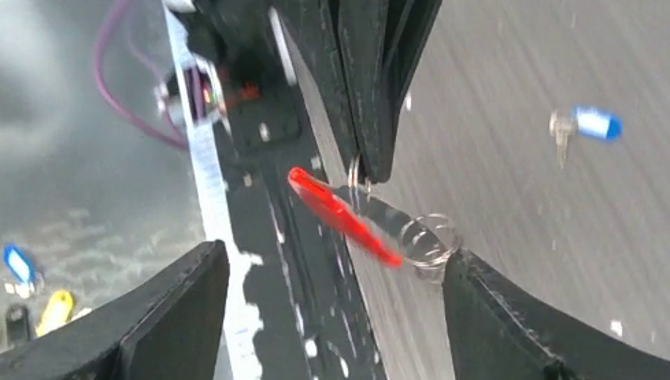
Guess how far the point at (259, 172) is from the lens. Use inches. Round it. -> 23
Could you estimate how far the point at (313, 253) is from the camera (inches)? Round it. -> 22
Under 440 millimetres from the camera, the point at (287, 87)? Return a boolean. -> False
